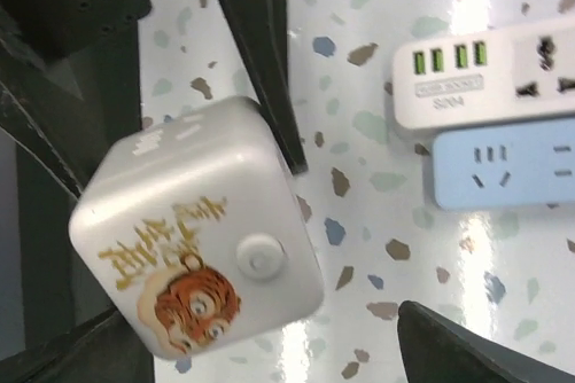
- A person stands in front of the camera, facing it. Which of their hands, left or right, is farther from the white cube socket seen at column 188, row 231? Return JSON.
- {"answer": "left"}
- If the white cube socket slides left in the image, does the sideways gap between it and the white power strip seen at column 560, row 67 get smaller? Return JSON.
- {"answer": "no"}
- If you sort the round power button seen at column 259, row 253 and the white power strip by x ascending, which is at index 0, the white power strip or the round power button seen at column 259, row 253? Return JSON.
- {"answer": "the round power button"}
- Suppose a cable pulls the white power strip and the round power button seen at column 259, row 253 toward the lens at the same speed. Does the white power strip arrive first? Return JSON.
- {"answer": "no"}
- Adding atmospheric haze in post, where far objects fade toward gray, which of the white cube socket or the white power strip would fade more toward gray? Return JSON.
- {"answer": "the white power strip"}
